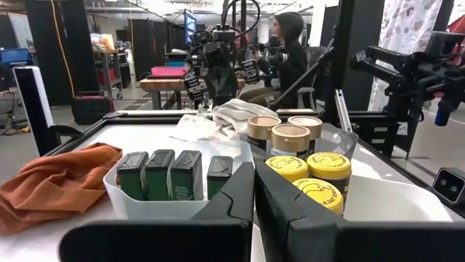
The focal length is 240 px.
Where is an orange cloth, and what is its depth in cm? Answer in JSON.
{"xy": [55, 188], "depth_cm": 31.9}
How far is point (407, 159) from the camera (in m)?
2.686
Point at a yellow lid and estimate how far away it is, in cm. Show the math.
Pixel: (317, 188)
Edges: (301, 179), (342, 204)
Span in pixels = √((342 − 301)² + (204 − 179)²) = 48 px
Physical span ≈ 4.3 cm
Distance = focal length × physical span / span in pixels = 240 × 4.3 / 48 = 21.5 cm
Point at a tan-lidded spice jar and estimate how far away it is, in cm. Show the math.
Pixel: (289, 135)
Edges: (272, 138), (308, 143)
Span in pixels = √((308 − 272)² + (143 − 138)²) = 36 px
Physical span ≈ 4.7 cm
Distance = focal length × physical span / span in pixels = 240 × 4.7 / 36 = 31.3 cm
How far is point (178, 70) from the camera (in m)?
2.016
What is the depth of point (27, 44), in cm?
417.6
